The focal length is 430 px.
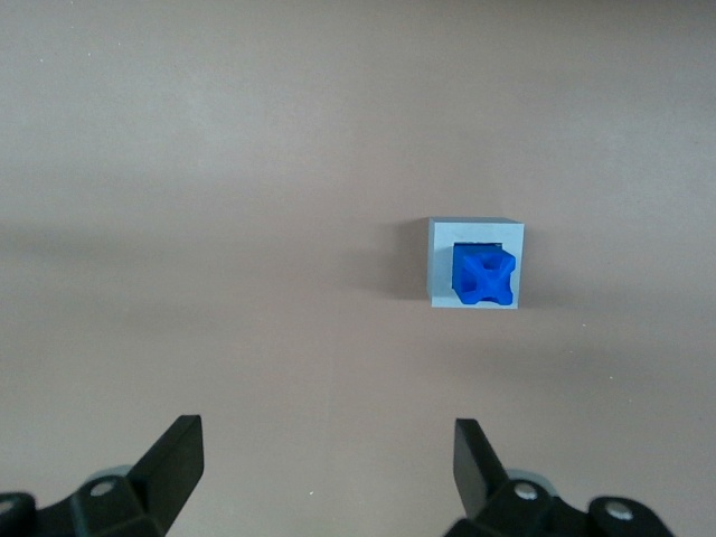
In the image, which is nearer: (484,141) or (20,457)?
(484,141)

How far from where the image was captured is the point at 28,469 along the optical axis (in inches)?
24.43

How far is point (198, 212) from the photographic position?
53.2 centimetres

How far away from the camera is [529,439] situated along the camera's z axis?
56.8 cm

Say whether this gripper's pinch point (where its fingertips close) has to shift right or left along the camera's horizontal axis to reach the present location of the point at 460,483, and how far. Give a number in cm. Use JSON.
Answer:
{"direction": "right", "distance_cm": 4.0}

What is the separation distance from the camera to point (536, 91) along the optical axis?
18.98 inches

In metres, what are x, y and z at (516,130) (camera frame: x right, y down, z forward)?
(0.176, -0.159, 0.492)

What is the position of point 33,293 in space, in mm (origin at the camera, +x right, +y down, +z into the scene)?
(-438, 33, 566)

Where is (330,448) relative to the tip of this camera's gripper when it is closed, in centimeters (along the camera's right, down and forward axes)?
(-3.5, 19.1, 43.2)

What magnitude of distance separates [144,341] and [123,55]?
35.5 centimetres

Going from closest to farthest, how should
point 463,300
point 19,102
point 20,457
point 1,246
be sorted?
point 463,300
point 19,102
point 1,246
point 20,457

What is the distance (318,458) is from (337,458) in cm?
2.6

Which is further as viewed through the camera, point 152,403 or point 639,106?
point 152,403

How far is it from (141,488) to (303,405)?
1.603 ft

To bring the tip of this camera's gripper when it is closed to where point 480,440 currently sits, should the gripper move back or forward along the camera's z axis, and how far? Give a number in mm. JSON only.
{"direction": "back", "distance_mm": 31}

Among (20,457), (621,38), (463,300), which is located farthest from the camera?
(20,457)

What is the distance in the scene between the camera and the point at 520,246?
0.443m

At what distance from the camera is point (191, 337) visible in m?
0.566

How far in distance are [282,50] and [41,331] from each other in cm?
48.6

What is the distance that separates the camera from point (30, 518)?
3.81 inches

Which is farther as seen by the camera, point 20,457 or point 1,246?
point 20,457

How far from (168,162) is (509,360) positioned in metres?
0.491

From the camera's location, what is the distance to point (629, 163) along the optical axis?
19.36 inches

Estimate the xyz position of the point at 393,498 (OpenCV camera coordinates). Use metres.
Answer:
(0.042, 0.320, 0.598)

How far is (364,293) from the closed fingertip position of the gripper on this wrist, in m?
0.387

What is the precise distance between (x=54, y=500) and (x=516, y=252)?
0.733 meters

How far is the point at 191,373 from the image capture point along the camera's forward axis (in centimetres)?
57.6
